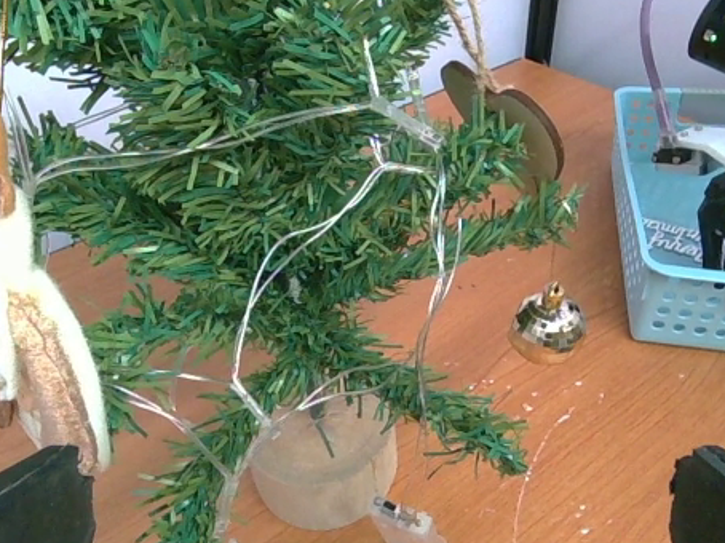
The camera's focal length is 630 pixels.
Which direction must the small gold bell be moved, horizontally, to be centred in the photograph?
left
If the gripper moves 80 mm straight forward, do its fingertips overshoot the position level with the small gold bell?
no
